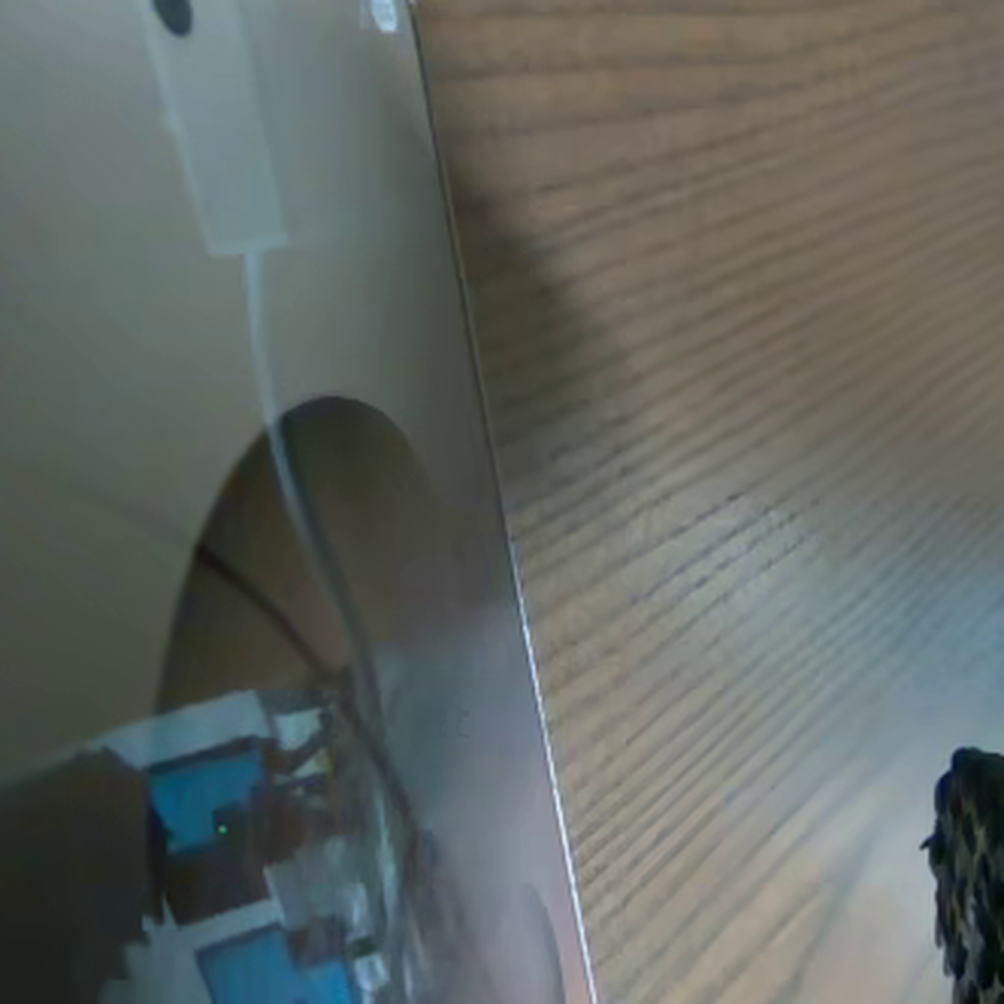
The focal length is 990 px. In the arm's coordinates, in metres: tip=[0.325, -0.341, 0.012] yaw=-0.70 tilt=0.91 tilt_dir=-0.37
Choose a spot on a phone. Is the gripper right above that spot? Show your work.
Phone: pixel (104, 748)
Spot straight below the gripper: (441, 724)
Gap right in the image ≈ -0.037 m
Gap up in the image ≈ 0.012 m, after correcting for the viewing angle (in raw pixels, the point is below the landing spot)
Image right, in the arm's axes = (cos(yaw), sin(yaw)) = (cos(-0.70), sin(-0.70)) = (0.765, -0.644)
Image up, in the arm's axes = (-sin(yaw), cos(yaw)) = (0.644, 0.765)
Move = gap right × image right + gap up × image up = -0.037 × (0.765, -0.644) + 0.012 × (0.644, 0.765) = (-0.021, 0.033) m
Target = tip + move = (0.325, -0.341) + (-0.021, 0.033) = (0.304, -0.308) m
Distance to move = √((-0.021)² + 0.033²) = 0.039 m
Lined up (within 0.02 m)? 0.039 ≥ 0.02, so no
